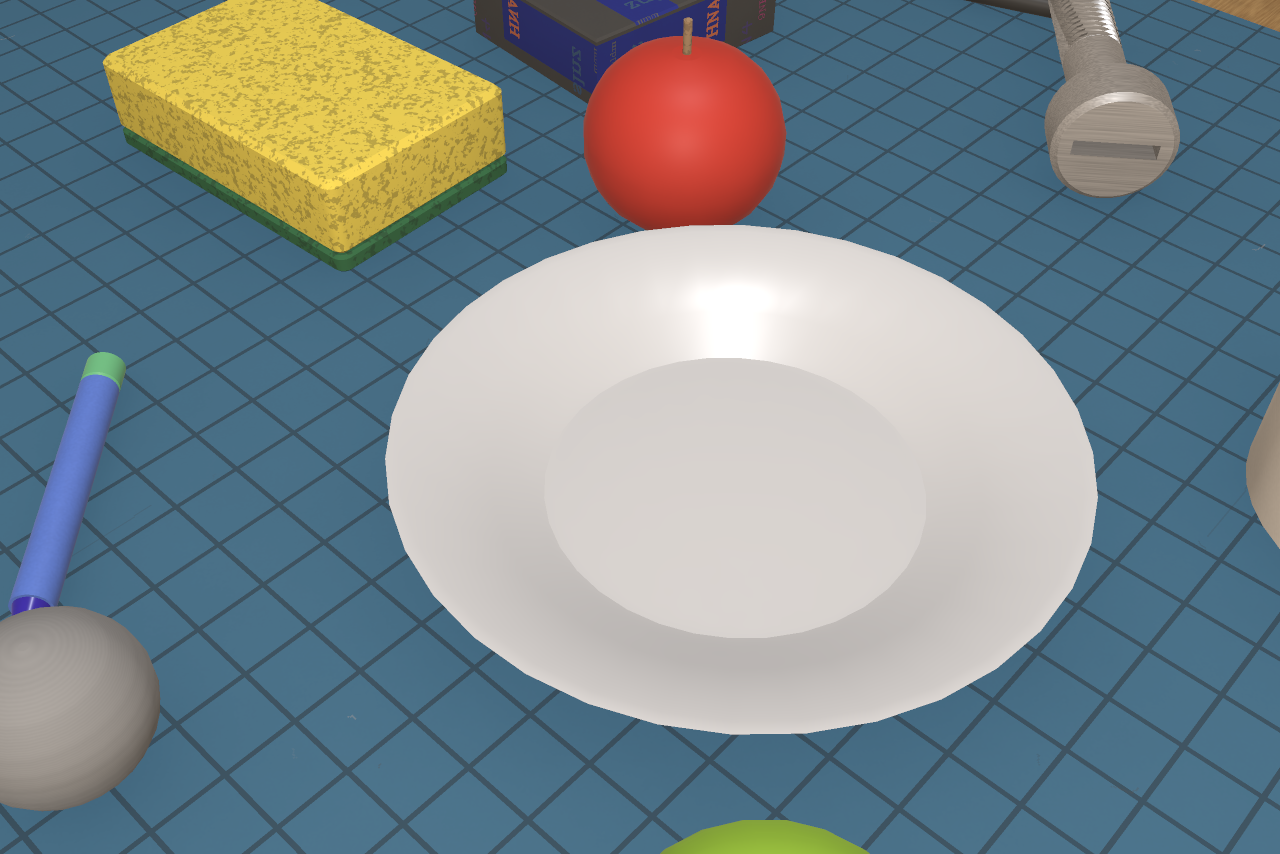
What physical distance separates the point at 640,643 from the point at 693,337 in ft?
0.344

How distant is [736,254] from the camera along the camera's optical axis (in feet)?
1.252

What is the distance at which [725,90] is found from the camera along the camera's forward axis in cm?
38.1

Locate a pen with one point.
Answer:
(68, 486)

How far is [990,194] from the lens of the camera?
435 mm

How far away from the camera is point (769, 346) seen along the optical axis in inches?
14.68

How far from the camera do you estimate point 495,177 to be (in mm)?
436

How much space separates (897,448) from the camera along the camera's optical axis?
348mm

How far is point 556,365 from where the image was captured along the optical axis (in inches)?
14.22

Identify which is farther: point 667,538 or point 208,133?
point 208,133

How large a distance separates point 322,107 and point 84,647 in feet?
0.662

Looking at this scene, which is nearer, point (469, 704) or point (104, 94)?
point (469, 704)

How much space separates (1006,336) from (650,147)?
0.359 ft

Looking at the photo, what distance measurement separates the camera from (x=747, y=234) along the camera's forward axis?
383 mm

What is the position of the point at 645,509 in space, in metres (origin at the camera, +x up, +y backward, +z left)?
(-0.020, -0.333, -0.001)

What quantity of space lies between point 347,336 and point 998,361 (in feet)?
0.579

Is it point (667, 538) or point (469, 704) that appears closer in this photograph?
point (469, 704)

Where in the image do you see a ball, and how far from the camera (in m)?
(71, 707), 0.256 m

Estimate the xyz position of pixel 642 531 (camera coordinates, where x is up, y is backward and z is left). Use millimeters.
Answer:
(-25, -328, -1)
